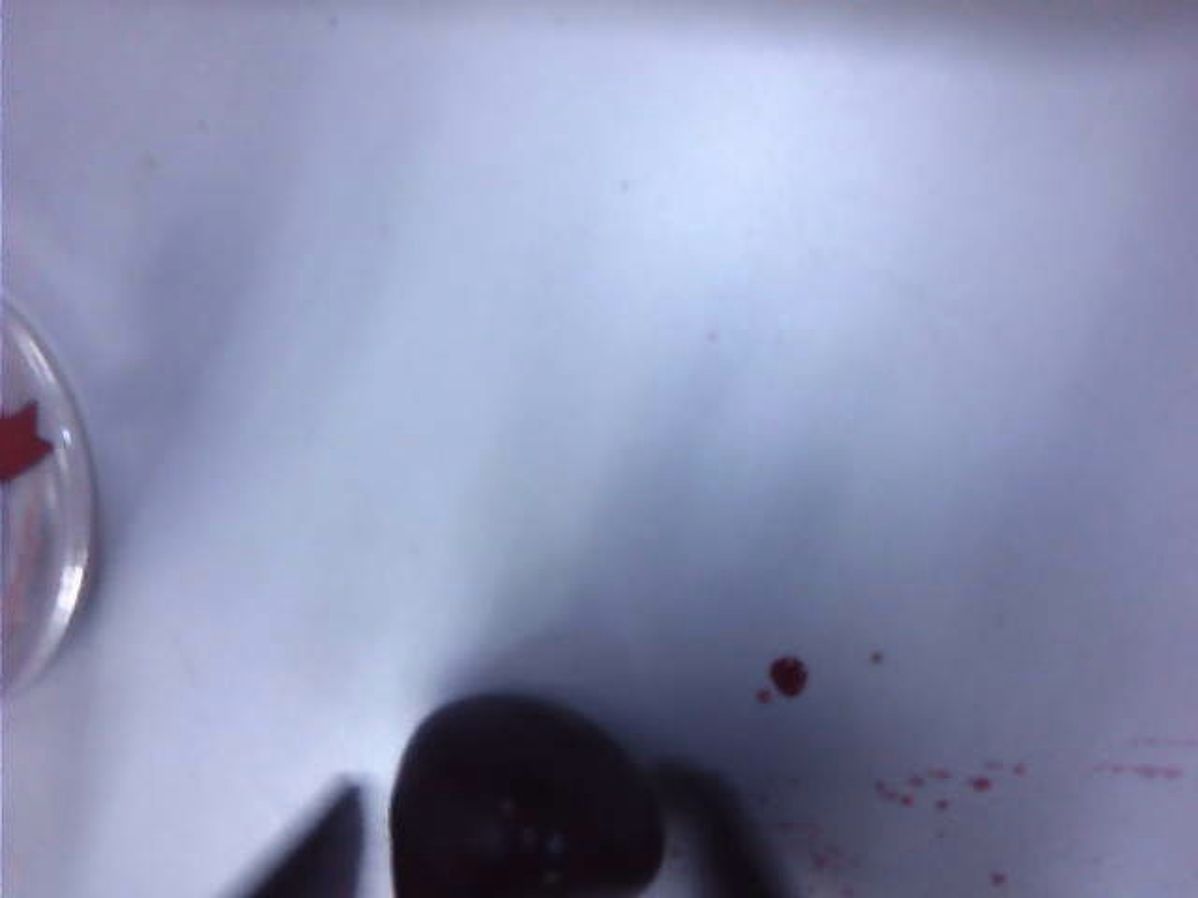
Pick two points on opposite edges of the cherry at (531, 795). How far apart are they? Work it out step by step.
Actual size ~ 2.9 cm
Endpoints: (394, 795), (656, 795)
Size in the image = 656 - 394 = 262 px
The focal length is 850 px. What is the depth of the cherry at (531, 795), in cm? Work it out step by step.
Depth = focal length * actual size / size in the image = 850 * 2.9 / 262 = 9.4 cm
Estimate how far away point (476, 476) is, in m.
0.113
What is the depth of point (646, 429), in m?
0.108
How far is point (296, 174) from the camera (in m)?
0.116
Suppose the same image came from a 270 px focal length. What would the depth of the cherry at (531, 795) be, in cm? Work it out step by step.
Depth = focal length * actual size / size in the image = 270 * 2.9 / 262 = 3.0 cm
